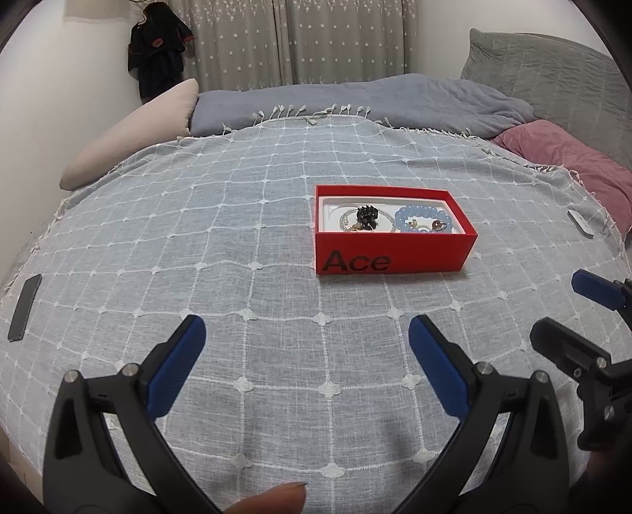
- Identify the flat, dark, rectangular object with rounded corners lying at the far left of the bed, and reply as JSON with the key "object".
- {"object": "smartphone"}
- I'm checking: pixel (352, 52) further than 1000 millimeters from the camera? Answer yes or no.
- yes
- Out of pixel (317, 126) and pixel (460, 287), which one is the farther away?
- pixel (317, 126)
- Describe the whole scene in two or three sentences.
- A bed is spread with a light grey cover with a grid of white lines and a tasselled edge, and an open red box marked "Ace" holding bracelet-like items and a small dark spiky piece sits on it. Pillows and bedding in beige, blue-grey, dull pink and grey are at the back and sides, with patterned curtains and a dark garment hanging behind. Black gripper parts with blue pads frame the foreground, and a fingertip shows at the bottom edge.
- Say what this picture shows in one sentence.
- A bed with a grey, white-lined cover has an open box of jewellery on it, with dark gripper jaws with blue pads reaching in from the bottom and right edges.
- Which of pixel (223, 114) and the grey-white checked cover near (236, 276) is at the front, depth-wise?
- the grey-white checked cover near (236, 276)
